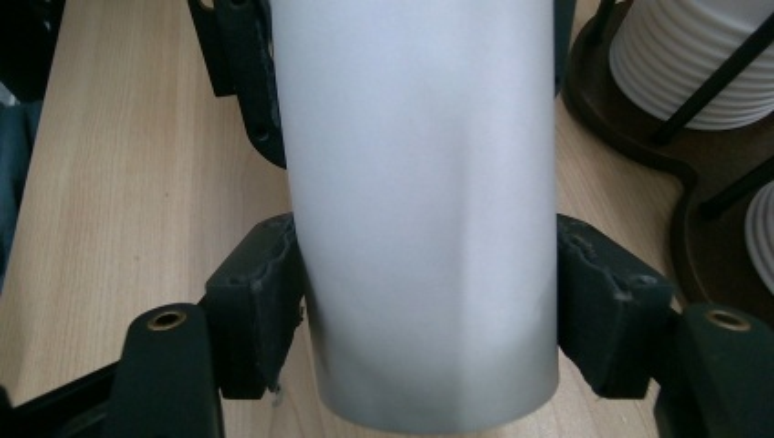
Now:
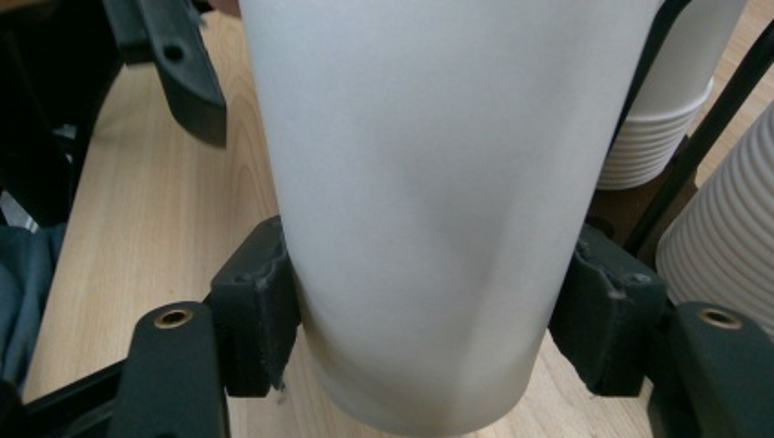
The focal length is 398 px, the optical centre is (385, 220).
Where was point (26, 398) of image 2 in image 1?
[6, 296]
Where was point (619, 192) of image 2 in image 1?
[710, 134]
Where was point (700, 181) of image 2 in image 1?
out of view
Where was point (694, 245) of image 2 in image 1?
out of view
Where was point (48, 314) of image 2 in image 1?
[25, 206]
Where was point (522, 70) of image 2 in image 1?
out of view
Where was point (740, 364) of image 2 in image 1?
on the gripper
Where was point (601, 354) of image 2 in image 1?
on the gripper
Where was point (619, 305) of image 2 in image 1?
on the gripper
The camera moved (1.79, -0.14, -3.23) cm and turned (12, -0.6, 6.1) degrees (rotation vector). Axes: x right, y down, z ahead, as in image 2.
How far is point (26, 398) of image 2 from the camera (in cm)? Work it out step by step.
Match in image 1: (6, 296)
Lens distortion: small
Without the rotation = (6, 296) rotated by (-12, 0.6, -6.1) degrees = (1, 430)
Shift in y = 430 - 398 = 32 px
Pixels from centre = 430 - 220 = 210 px
Depth = (focal length * move down - pixels from centre * move ahead) / shift = (398 * (-0.14) - 210 * (-3.23)) / 32 = (-55.72 - (-678.3)) / 32 = 622.58 / 32 = 19.5 cm
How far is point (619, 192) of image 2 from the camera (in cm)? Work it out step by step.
Match in image 1: (710, 134)
Lens distortion: small
Without the rotation = (710, 134) rotated by (-12, 0.6, -6.1) degrees = (700, 185)
Shift in x = 700 - 619 = 81 px
Pixels from centre = 700 - 385 = 315 px
Depth = (focal length * move right - pixels from centre * move ahead) / shift = (398 * 1.79 - 315 * (-3.23)) / 81 = (712.42 - (-1017.45)) / 81 = 1729.87 / 81 = 21.4 cm
